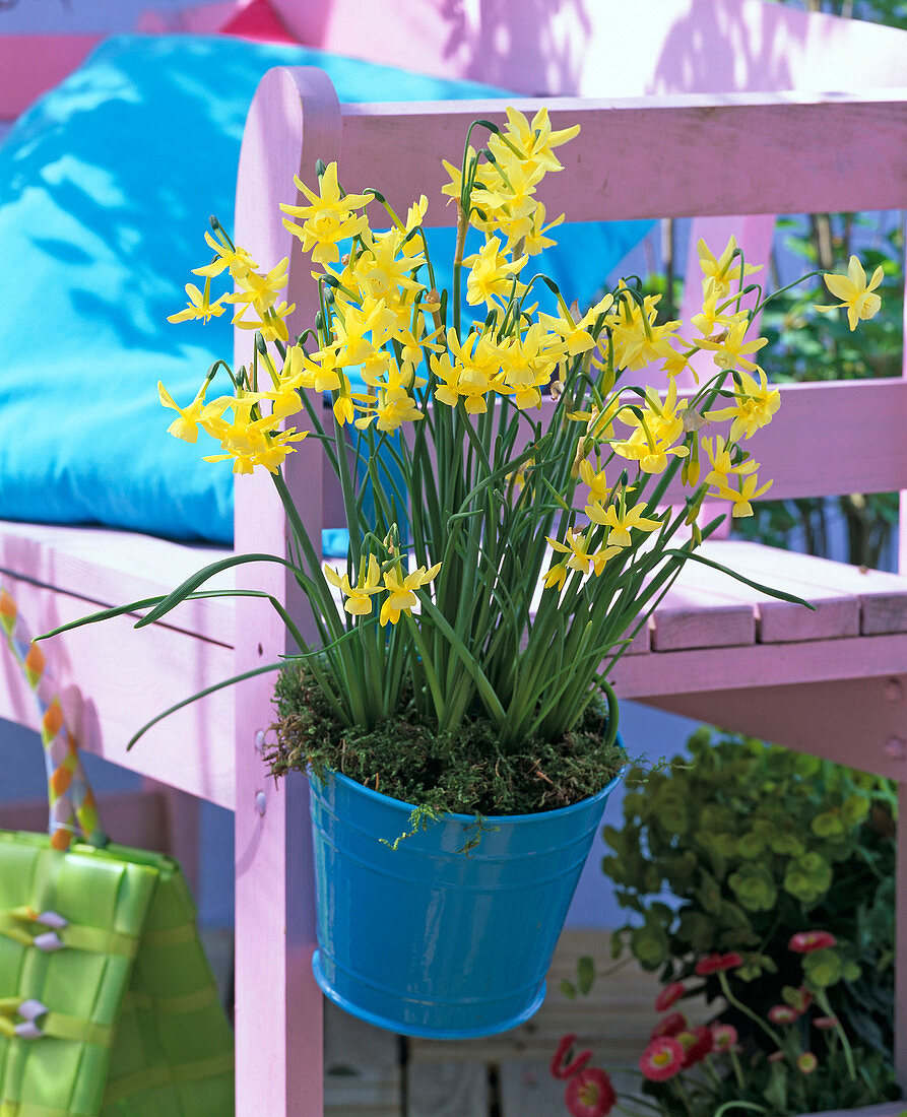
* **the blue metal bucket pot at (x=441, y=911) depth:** 1.08 m.
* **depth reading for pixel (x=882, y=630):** 1.40 m.
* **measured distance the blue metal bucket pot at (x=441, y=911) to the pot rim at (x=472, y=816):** 0.07 m.
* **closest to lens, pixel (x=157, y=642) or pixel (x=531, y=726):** Pixel (x=531, y=726).
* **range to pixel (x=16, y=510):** 1.54 m.
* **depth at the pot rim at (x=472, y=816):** 1.05 m.
